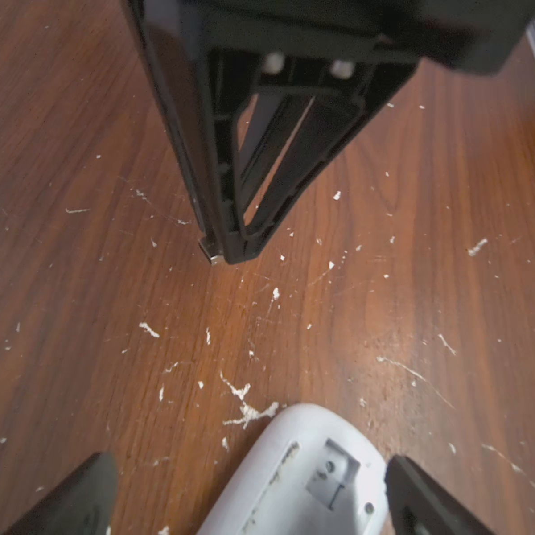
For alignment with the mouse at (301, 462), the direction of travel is right.
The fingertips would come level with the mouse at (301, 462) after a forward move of 1 centimeter.
